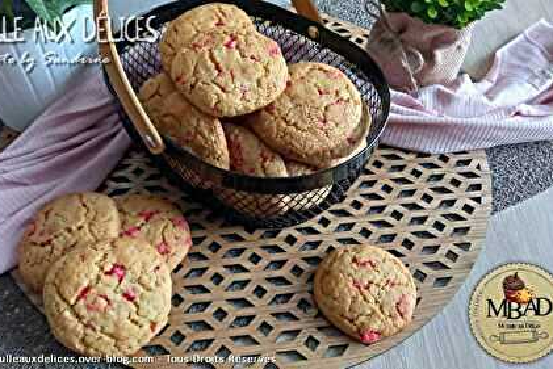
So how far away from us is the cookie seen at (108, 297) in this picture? about 70.9 centimeters
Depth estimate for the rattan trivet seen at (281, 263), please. about 78.1 centimeters
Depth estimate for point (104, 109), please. about 85.0 centimeters
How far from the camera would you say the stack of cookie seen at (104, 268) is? about 71.9 centimeters
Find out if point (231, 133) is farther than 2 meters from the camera no
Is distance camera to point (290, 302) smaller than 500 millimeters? no
